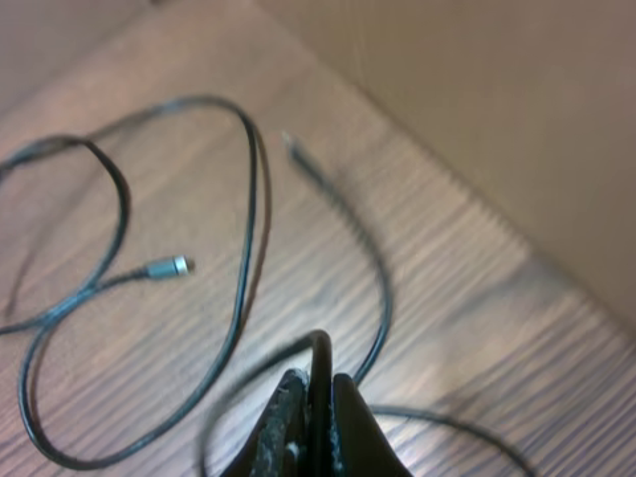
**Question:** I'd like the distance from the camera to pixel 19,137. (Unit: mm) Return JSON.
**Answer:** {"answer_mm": 372}

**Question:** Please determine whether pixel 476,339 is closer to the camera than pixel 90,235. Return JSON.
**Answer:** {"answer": true}

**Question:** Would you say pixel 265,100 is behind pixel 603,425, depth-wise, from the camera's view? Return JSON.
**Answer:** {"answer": true}

